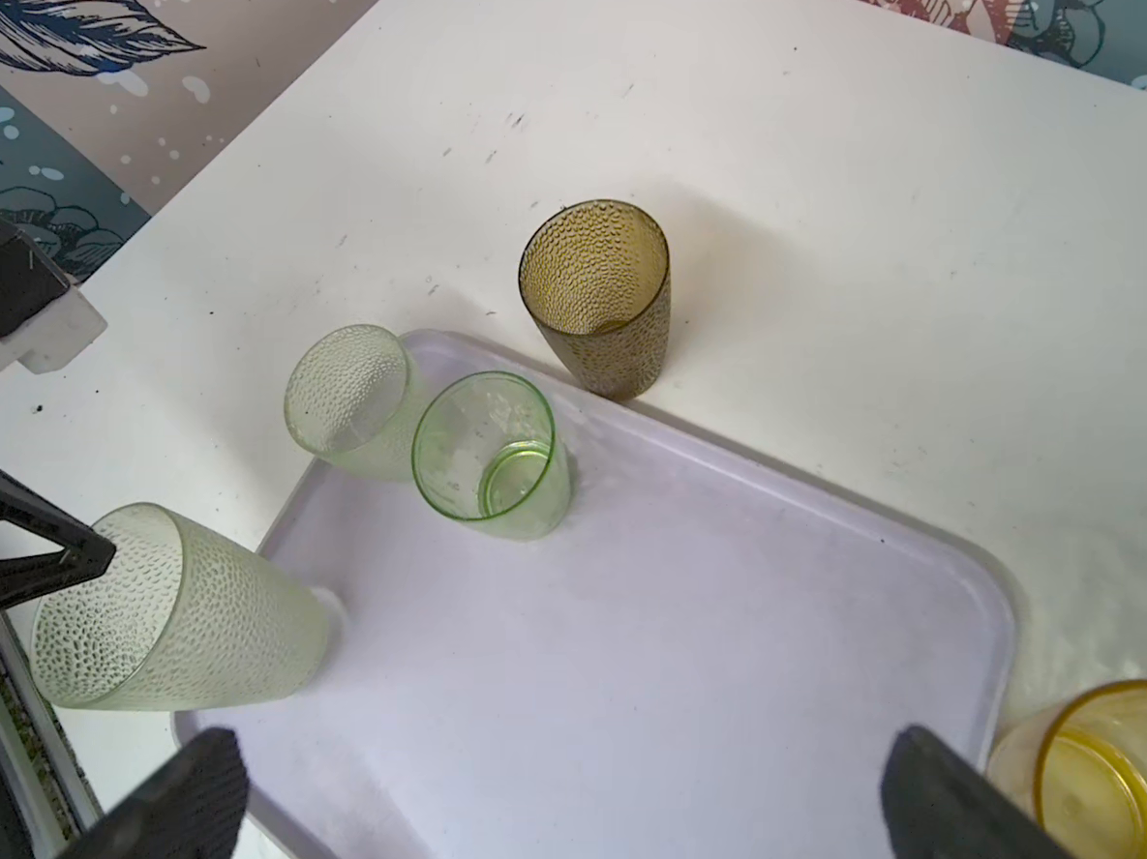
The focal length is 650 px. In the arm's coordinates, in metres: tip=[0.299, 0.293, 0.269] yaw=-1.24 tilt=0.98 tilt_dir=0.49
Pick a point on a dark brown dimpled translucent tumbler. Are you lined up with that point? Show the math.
Dark brown dimpled translucent tumbler: pixel (596, 257)
Where the gripper would land, going straight down: (686, 761)
Error right in the picture ≈ -0.023 m
Error up in the picture ≈ 0.236 m
Picture right, in the arm's axes = (cos(yaw), sin(yaw)) = (cos(-1.24), sin(-1.24)) = (0.325, -0.946)
Picture up, in the arm's axes = (-sin(yaw), cos(yaw)) = (0.946, 0.325)
Move = error right × picture right + error up × picture up = -0.023 × (0.325, -0.946) + 0.236 × (0.946, 0.325) = (0.216, 0.098) m
Target = tip + move = (0.299, 0.293) + (0.216, 0.098) = (0.515, 0.391) m
Length of the move = √(0.216² + 0.098²) = 0.237 m
Lined up (within 0.02 m)? 0.237 ≥ 0.02, so no
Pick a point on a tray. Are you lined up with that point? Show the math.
Tray: pixel (570, 765)
Where the gripper would land, going straight down: (686, 761)
Error right in the picture ≈ -0.056 m
Error up in the picture ≈ -0.002 m
Picture right, in the arm's axes = (cos(yaw), sin(yaw)) = (cos(-1.24), sin(-1.24)) = (0.325, -0.946)
Picture up, in the arm's axes = (-sin(yaw), cos(yaw)) = (0.946, 0.325)
Move = error right × picture right + error up × picture up = -0.056 × (0.325, -0.946) + (-0.002) × (0.946, 0.325) = (-0.020, 0.052) m
Target = tip + move = (0.299, 0.293) + (-0.020, 0.052) = (0.279, 0.345) m
Length of the move = √((-0.020)² + 0.052²) = 0.056 m
Lined up (within 0.02 m)? 0.056 ≥ 0.02, so no
